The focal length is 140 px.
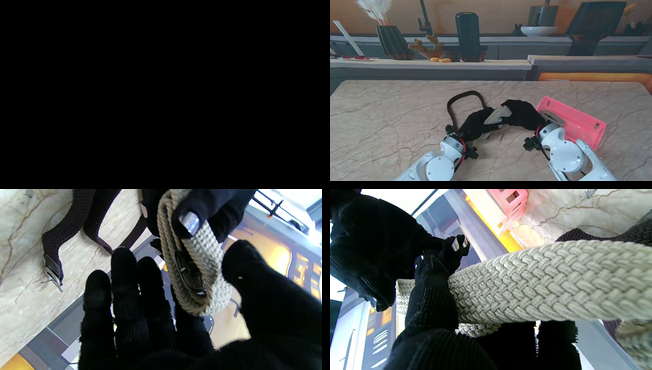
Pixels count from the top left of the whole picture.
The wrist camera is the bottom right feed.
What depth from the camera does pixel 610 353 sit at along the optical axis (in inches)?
12.66

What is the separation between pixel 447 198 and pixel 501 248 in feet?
1.999

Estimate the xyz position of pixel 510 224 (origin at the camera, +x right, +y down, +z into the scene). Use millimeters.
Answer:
(54, -143, 332)

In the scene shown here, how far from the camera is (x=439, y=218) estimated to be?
865mm

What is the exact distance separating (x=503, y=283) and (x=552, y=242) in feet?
0.932

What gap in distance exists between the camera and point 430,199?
901 millimetres

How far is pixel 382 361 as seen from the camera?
538mm

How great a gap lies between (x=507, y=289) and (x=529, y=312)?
15 mm

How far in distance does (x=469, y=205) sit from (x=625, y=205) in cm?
83.4

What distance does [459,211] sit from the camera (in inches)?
32.45

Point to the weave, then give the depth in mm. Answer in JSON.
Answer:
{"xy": [543, 284], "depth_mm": 59}

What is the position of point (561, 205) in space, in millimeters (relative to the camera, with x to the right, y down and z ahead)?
(104, -111, 193)

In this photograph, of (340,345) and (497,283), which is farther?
(340,345)

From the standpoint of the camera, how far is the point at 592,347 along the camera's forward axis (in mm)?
337

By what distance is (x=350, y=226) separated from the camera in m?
0.135

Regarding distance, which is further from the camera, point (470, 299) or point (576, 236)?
point (576, 236)

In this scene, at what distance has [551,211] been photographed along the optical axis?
22.5 centimetres
